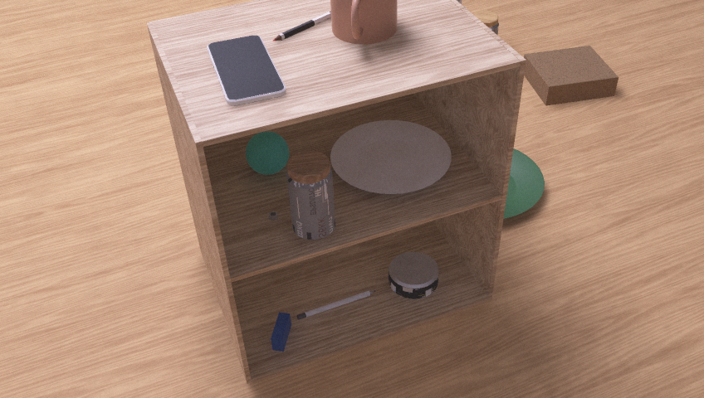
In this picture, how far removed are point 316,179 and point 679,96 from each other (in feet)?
3.615

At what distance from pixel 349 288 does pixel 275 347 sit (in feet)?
0.570

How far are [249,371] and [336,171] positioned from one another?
1.085 feet

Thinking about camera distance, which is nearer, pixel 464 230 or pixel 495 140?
pixel 495 140

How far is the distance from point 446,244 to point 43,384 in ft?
2.327

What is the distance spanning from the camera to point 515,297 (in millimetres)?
1232

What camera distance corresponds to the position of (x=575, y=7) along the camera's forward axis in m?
2.017

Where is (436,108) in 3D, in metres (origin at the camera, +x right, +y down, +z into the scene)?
(0.141, -0.152, 1.213)

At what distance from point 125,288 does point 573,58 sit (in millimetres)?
1131

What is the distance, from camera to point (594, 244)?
1.321m

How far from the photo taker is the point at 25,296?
126.8 cm

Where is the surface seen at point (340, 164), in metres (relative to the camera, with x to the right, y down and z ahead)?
(-0.017, -0.053, 1.123)

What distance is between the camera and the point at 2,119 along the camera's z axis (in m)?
1.686

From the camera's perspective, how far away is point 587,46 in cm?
175.3

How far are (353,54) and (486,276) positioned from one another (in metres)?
0.464

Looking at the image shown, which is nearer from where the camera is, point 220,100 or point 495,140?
point 220,100

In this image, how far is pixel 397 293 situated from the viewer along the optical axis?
4.032 ft

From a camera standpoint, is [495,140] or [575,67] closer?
[495,140]

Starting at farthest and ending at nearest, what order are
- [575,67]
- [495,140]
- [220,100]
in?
[575,67]
[495,140]
[220,100]

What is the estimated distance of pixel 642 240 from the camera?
1325mm

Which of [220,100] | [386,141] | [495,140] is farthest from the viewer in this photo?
[386,141]

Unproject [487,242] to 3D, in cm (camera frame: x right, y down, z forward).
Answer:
(21.8, 7.0, 116.7)

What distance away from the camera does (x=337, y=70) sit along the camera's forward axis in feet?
3.032
